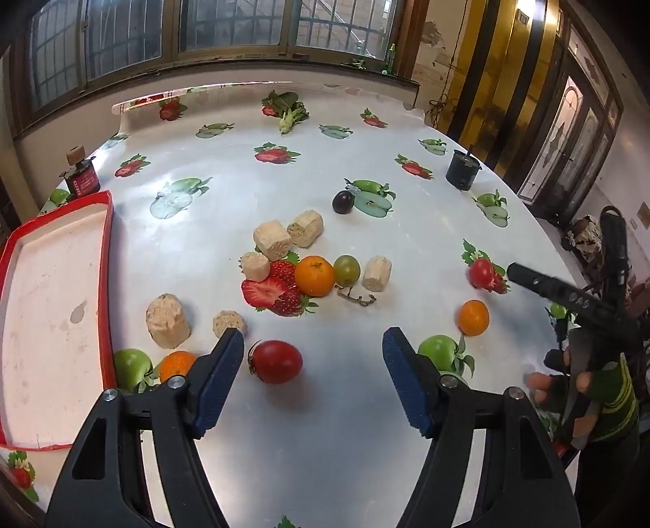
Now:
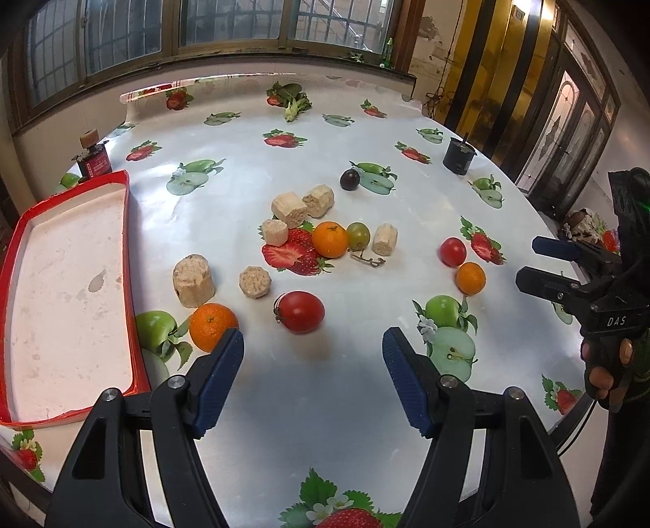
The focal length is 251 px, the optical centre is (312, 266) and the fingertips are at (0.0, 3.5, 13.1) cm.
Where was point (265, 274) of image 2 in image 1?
[240, 319]
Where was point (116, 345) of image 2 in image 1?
[95, 381]
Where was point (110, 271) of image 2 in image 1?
[91, 302]
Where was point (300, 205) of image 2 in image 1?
[283, 236]
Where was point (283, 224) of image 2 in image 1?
[264, 258]
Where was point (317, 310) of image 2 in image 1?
[295, 361]
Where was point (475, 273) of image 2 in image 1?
[479, 313]
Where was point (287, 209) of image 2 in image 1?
[268, 241]
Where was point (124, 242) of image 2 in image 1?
[102, 273]
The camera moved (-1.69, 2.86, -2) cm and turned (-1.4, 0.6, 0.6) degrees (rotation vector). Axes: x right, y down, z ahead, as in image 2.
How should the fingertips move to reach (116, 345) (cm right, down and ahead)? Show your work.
Match in image 1: (95, 381)
Lens distortion: too large to triangulate
Depth ≈ 15.0 cm
Right of the camera ≈ -16.0 cm
Down from the camera ≈ 6.4 cm
Offset = (right, down, depth) - fingertips = (-16.0, 6.4, 15.0) - (0.0, 3.5, 13.1) = (-16.0, 2.9, 1.9) cm
Between the fingers? no
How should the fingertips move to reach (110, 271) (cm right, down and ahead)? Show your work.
Match in image 1: (91, 302)
Lens distortion: too large to triangulate
Depth ≈ 19.0 cm
Right of the camera ≈ -20.2 cm
Down from the camera ≈ 0.5 cm
Offset = (right, down, depth) - fingertips = (-20.2, 0.5, 19.0) - (0.0, 3.5, 13.1) = (-20.2, -3.0, 5.9) cm
Between the fingers? no
